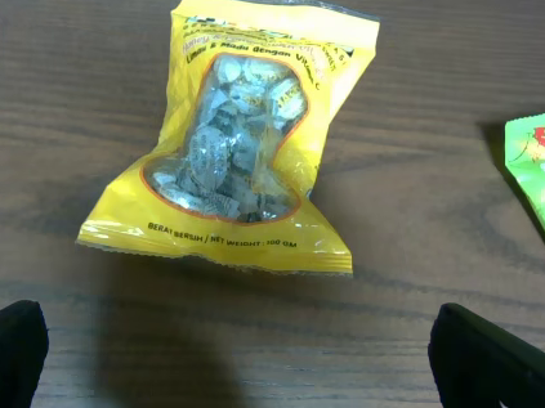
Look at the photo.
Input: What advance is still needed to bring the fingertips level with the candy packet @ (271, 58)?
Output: 118 mm.
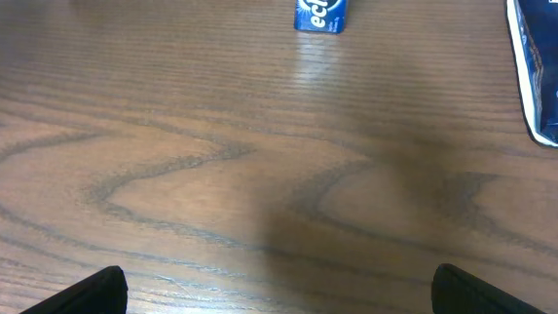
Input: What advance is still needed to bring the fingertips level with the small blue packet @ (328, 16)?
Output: 186 mm.
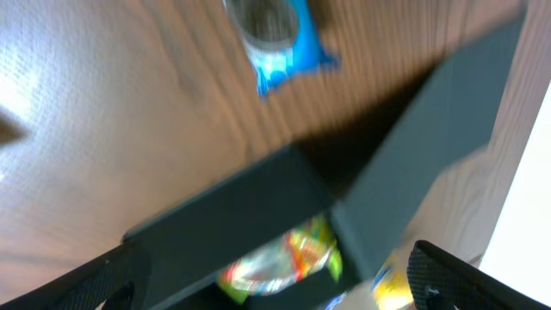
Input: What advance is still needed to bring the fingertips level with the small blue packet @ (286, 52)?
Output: 90 mm.
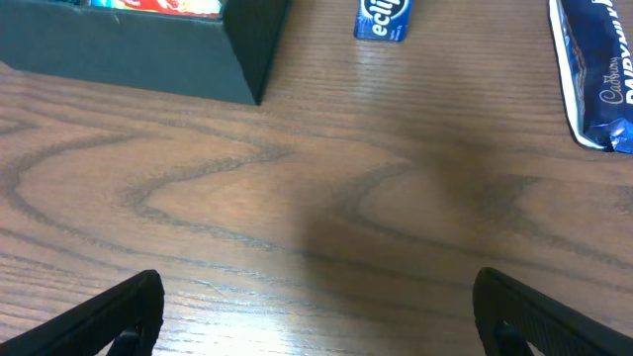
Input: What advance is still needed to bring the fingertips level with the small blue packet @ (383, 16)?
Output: 179 mm.
